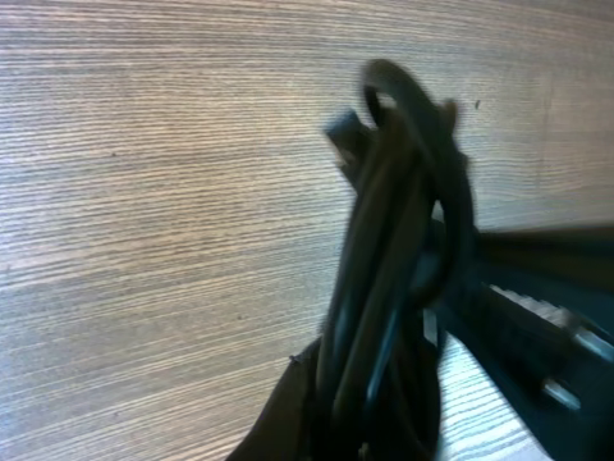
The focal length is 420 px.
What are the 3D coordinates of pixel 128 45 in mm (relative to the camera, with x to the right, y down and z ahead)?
(-88, -91, 210)

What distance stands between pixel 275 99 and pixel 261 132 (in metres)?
0.021

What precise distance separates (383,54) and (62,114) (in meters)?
0.184

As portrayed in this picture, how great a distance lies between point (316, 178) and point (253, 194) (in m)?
0.041

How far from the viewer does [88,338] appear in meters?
0.231

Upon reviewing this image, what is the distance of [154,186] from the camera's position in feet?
0.748

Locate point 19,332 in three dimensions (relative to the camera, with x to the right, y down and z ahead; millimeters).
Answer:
(-145, 51, 218)

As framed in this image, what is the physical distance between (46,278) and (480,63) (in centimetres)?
30.5

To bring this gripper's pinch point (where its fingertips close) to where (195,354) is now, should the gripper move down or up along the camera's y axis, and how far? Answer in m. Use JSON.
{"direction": "down", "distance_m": 0.041}

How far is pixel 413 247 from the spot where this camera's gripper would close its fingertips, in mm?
38

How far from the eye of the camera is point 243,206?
24.9cm

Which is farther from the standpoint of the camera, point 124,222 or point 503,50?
point 503,50

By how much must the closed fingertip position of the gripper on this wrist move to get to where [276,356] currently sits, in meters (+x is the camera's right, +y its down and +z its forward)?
(-0.025, 0.050, 0.183)

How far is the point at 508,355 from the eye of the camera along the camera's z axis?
125 mm

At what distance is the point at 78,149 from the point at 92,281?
0.068 meters

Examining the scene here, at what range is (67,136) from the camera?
0.209m

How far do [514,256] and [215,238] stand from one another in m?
0.174

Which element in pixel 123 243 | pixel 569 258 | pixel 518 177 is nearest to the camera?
pixel 569 258

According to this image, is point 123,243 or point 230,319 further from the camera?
point 230,319

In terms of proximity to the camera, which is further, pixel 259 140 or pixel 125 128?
pixel 259 140

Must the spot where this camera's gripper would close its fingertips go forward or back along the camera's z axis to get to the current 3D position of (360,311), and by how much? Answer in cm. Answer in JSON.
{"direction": "back", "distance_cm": 2.0}

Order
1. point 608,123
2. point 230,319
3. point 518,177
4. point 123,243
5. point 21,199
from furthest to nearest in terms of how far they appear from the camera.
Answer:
1. point 608,123
2. point 518,177
3. point 230,319
4. point 123,243
5. point 21,199

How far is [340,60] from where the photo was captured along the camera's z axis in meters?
0.253

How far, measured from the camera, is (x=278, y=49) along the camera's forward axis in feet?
0.779

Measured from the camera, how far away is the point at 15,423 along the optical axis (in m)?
0.227

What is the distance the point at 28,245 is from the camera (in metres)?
0.212

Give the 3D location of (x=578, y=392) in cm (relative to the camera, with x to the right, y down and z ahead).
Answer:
(7.8, 4.7, 11.3)
